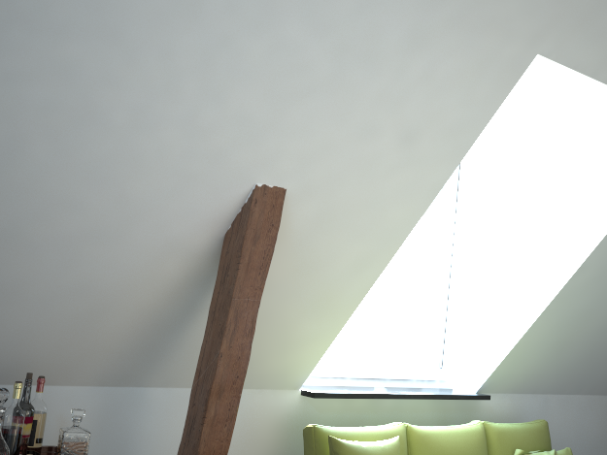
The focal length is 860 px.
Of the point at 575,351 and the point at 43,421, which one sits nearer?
the point at 43,421

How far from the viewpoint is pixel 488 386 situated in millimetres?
5518

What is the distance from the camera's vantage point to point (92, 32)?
2784 millimetres

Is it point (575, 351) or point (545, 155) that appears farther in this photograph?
point (575, 351)

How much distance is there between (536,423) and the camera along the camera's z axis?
5424 millimetres

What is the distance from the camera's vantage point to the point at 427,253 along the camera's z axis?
1340 cm

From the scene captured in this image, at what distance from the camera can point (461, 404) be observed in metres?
5.42

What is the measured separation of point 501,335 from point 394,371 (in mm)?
719

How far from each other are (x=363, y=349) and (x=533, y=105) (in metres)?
22.4

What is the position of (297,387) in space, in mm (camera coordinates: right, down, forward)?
(-27, 843, 4611)

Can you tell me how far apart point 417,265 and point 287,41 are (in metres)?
24.7

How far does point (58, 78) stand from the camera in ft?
9.34

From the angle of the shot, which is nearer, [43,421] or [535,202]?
[43,421]

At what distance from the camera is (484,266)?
18.3ft

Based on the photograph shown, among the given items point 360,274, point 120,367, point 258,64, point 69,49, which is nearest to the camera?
point 69,49

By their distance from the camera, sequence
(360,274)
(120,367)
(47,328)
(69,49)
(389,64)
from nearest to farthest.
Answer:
1. (69,49)
2. (389,64)
3. (47,328)
4. (120,367)
5. (360,274)

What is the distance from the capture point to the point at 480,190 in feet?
18.7

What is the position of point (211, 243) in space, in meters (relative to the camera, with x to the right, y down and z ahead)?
(-0.38, 0.06, 3.63)

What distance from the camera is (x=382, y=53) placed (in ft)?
10.9

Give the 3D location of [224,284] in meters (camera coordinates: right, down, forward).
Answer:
(-0.32, 0.23, 3.58)

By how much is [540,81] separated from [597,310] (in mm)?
2009

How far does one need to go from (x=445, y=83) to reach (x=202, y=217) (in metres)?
1.15

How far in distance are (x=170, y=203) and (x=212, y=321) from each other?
0.54 meters
